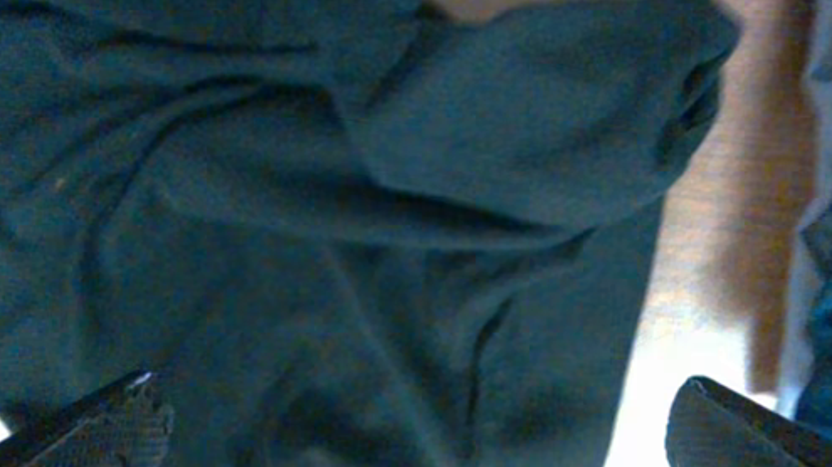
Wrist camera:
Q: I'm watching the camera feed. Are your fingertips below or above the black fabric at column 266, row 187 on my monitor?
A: below
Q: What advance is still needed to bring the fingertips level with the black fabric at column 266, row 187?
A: 7.4 in
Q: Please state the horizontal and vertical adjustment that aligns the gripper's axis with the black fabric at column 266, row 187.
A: left by 3.1 in and down by 1.5 in
